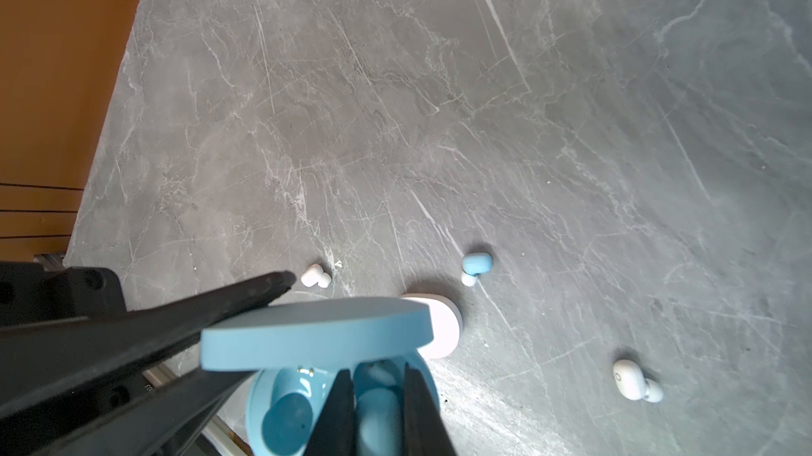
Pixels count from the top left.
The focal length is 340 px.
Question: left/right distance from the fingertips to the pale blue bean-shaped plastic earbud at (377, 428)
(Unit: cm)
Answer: left by 0.1 centimetres

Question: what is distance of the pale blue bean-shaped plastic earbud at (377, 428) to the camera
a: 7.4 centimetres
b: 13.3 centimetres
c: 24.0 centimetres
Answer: a: 7.4 centimetres

